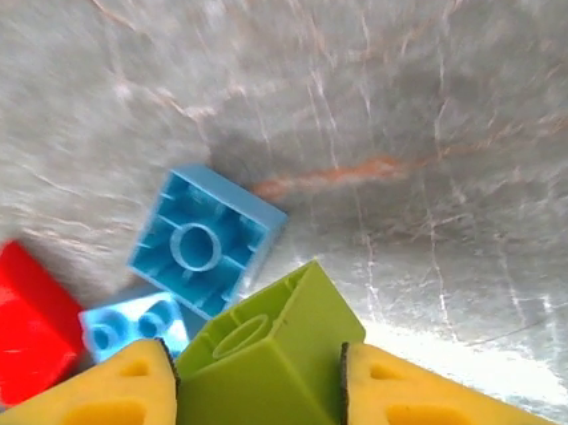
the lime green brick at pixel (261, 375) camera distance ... 3 inches
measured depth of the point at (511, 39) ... 5 inches
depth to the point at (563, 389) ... 6 inches
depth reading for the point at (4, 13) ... 7 inches
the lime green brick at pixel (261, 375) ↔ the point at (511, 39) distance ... 4 inches
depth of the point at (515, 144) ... 5 inches
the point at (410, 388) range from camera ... 3 inches
